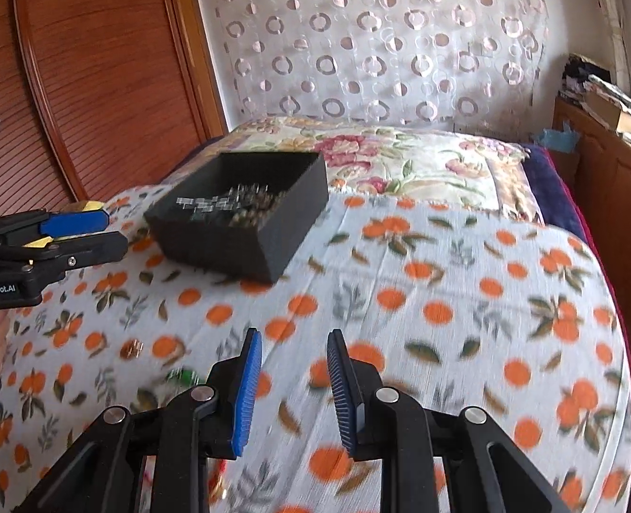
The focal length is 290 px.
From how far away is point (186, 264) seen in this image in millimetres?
255

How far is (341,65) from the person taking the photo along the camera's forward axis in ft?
5.500

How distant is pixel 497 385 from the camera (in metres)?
0.141

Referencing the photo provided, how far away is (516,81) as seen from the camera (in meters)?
1.308

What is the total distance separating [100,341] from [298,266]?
0.605ft

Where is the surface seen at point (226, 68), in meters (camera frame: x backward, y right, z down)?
(-1.870, -0.659, -1.467)

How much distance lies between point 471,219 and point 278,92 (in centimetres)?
209.1

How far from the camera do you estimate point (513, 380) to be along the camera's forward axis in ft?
0.461

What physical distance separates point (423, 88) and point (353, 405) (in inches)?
80.75

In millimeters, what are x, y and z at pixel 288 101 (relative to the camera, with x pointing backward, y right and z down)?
(-1965, -183, -1155)

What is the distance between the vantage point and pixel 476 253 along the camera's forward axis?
0.739 ft

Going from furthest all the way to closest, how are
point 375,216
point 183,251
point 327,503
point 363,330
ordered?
point 375,216, point 183,251, point 363,330, point 327,503

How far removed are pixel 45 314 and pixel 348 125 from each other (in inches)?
52.79

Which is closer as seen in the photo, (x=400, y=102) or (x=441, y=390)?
(x=441, y=390)

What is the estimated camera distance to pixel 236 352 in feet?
0.597

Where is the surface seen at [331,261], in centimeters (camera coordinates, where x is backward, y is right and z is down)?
(-23.7, 1.3, 0.4)

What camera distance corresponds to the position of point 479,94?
1490 millimetres

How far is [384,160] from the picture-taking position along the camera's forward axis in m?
0.976

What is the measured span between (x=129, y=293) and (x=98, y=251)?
11.6cm

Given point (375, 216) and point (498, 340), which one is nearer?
point (498, 340)

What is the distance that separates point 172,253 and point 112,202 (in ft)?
0.899

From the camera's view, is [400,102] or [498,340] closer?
[498,340]

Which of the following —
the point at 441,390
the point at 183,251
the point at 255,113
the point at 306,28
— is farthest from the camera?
the point at 255,113
